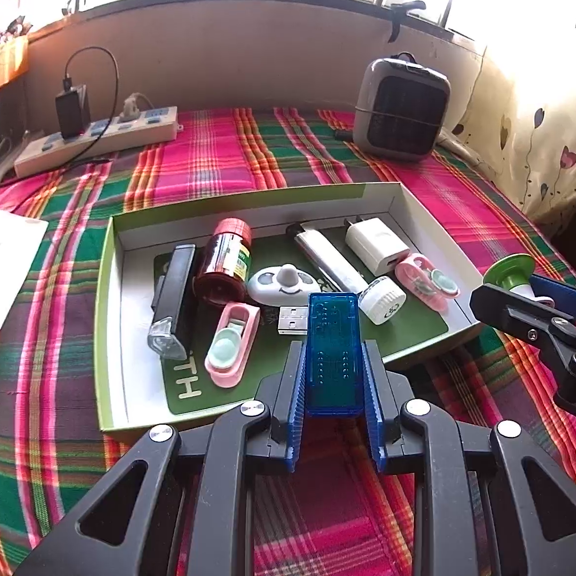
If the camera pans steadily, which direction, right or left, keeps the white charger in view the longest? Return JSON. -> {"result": "right"}
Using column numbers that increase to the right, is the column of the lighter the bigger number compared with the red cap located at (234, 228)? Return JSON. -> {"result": "yes"}
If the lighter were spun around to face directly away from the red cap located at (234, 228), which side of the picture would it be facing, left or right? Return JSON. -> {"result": "right"}
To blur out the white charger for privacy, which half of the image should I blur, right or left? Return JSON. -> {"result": "right"}
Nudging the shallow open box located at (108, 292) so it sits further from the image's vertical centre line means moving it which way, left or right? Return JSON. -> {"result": "left"}
